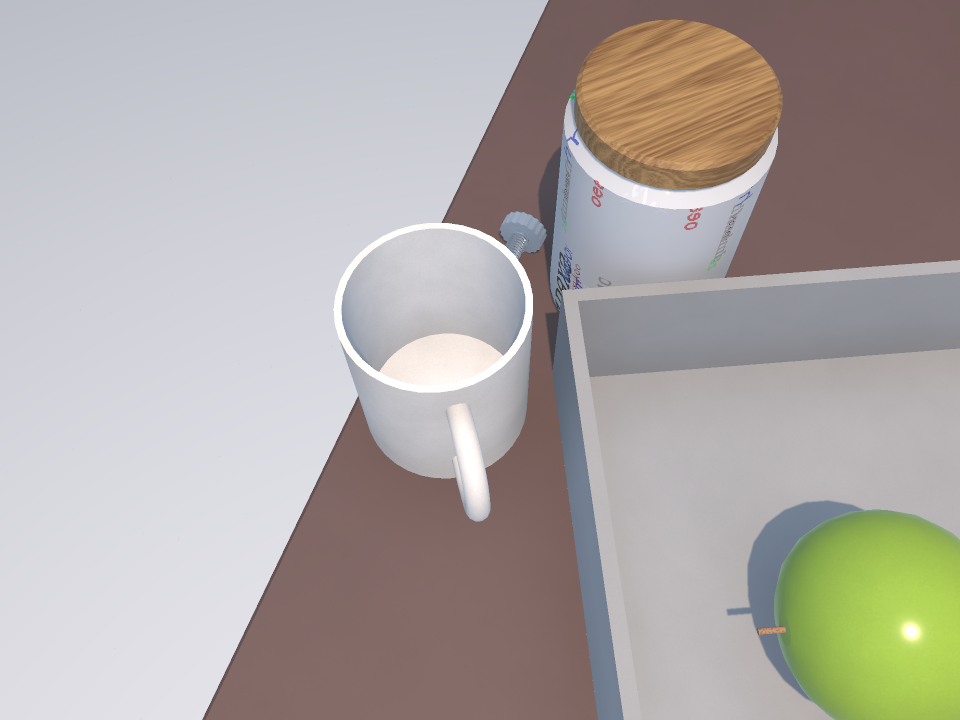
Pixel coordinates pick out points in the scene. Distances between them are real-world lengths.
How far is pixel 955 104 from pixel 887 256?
12.5cm

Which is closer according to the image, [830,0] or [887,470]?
[887,470]

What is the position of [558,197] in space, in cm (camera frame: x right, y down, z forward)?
(3.5, -7.2, 38.2)

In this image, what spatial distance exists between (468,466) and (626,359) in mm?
120

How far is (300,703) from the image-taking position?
0.357 m

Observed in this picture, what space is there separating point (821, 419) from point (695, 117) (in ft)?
0.557

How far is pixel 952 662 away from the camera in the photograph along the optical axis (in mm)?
283

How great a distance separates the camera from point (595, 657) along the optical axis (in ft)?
1.127

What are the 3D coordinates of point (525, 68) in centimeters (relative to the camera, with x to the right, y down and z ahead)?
(2.8, -17.9, 52.6)

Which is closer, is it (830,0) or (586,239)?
(586,239)

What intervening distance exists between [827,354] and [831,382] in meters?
0.014

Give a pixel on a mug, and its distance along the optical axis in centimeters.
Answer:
(435, 336), 43.4 centimeters

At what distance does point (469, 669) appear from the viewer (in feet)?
1.186

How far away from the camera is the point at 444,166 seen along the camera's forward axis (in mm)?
1297

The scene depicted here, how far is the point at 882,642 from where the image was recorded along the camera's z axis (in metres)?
0.288

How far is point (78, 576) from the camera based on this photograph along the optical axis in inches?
39.92

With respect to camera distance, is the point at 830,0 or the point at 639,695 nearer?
the point at 639,695

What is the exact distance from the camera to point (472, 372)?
42.3cm
